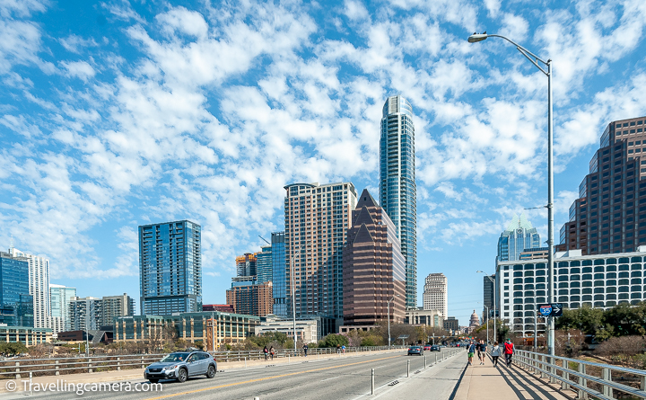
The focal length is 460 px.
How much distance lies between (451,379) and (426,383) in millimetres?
2696

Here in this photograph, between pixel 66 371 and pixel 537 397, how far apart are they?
83.1ft

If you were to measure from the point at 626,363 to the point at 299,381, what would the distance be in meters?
61.3

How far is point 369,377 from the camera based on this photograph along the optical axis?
2395cm

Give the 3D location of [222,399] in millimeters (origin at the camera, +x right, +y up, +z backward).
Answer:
(-3327, -6565, -15047)

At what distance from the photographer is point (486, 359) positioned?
146 feet

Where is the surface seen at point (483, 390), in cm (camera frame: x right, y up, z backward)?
(548, -650, -1561)

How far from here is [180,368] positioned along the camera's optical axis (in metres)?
21.5

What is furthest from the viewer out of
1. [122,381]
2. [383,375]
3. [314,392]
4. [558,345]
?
[558,345]

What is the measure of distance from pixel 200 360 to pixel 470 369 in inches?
622

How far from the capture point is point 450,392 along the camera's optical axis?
17109 mm

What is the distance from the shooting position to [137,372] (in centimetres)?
2506

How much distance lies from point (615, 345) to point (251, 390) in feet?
271

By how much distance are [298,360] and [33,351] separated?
2707cm

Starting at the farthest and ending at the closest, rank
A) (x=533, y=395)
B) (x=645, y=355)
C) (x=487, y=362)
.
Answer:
(x=645, y=355) > (x=487, y=362) > (x=533, y=395)

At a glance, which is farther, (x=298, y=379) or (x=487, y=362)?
(x=487, y=362)

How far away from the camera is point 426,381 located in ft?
72.0

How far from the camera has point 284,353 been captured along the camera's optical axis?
54531mm

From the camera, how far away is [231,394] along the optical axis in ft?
54.2

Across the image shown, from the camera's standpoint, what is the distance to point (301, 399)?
15289 millimetres

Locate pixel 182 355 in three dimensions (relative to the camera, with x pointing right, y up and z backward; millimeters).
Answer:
(-6926, -7656, -22516)

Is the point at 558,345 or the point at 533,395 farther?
the point at 558,345

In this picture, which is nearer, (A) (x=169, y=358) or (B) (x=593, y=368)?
(A) (x=169, y=358)
